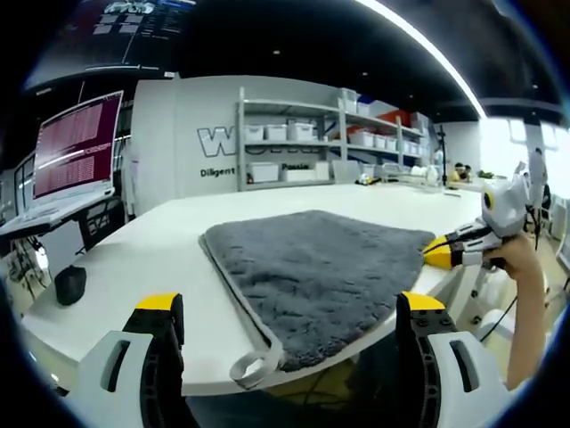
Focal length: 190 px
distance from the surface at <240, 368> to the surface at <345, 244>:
23.3 cm
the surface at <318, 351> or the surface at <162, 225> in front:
The surface at <318, 351>
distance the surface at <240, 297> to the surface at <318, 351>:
9.1 cm
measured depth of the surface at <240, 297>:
16.4 cm
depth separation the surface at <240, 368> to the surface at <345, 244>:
19.0 cm
